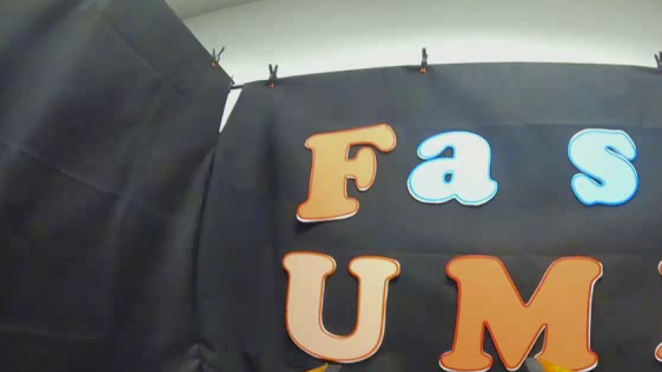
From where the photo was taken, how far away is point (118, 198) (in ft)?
2.87

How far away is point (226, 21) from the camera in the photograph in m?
2.54

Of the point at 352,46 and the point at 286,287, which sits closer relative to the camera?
the point at 286,287

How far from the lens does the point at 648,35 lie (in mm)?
1311

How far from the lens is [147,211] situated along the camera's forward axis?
0.96 meters

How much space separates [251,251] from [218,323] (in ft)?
0.84

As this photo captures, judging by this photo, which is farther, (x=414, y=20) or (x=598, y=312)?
(x=414, y=20)

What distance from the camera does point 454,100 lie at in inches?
37.70

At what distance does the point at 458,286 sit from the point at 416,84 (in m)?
0.66

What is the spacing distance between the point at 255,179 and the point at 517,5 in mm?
1736

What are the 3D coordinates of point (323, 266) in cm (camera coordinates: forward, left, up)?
(90.7, 2.4, -22.3)

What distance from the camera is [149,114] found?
1.01 meters

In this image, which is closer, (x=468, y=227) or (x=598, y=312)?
(x=598, y=312)

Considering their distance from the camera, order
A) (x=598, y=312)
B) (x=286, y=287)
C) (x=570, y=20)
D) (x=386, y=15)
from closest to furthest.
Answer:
(x=598, y=312) < (x=286, y=287) < (x=570, y=20) < (x=386, y=15)

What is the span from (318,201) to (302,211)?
0.179 feet

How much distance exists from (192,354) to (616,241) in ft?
3.75

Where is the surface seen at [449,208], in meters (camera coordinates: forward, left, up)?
(0.824, -0.267, -0.060)

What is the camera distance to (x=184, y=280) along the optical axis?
101.1cm

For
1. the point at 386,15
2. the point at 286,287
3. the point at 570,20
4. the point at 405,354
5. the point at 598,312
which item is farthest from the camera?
the point at 386,15

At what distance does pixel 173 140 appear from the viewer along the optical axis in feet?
3.57

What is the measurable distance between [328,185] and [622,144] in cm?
76.2

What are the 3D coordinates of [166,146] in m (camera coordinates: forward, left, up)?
(1.059, 0.502, 0.133)

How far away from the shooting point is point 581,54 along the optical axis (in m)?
1.42
